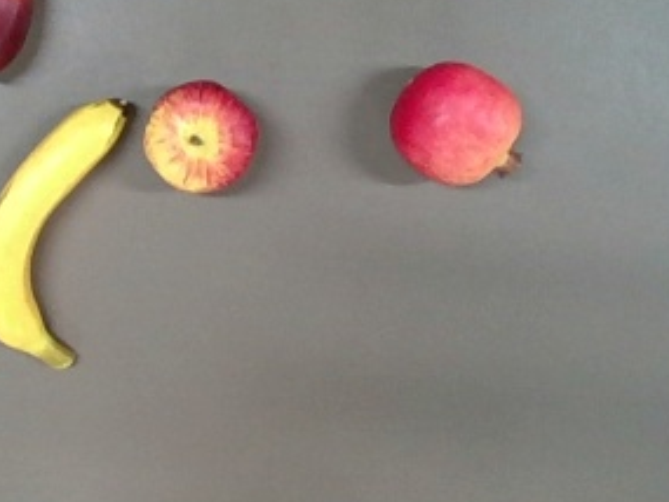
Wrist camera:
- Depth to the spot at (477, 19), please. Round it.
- ~25 in
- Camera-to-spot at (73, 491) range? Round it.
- ~26 in
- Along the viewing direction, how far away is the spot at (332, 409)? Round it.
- ~26 in
